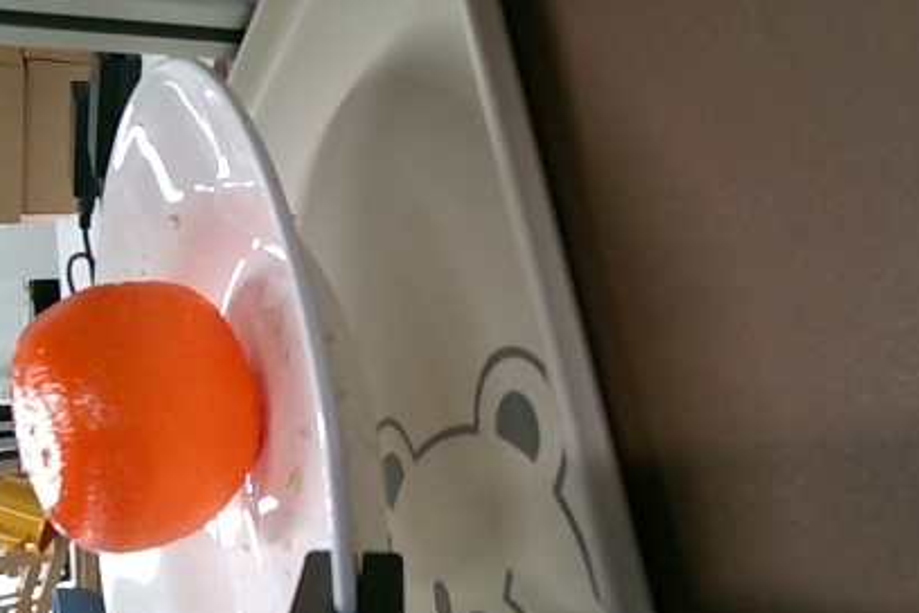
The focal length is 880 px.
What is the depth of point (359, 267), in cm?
26.5
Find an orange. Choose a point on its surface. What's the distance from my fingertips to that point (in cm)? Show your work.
Where the fingertips would meet: pixel (360, 607), depth ~ 16.4 cm
Orange: pixel (134, 386), depth ~ 21.9 cm
Ahead = object depth - fingertip depth = 21.9 - 16.4 = 5.5 cm
Right of the fingertips ~ -6.1 cm
Down from the fingertips ~ -3.5 cm
Total distance = sqrt(ahead**2 + right**2 + down**2) = sqrt(5.5**2 + (-6.1)**2 + (-3.5)**2) = 8.9 cm
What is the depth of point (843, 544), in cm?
11.9
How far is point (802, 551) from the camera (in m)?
0.125
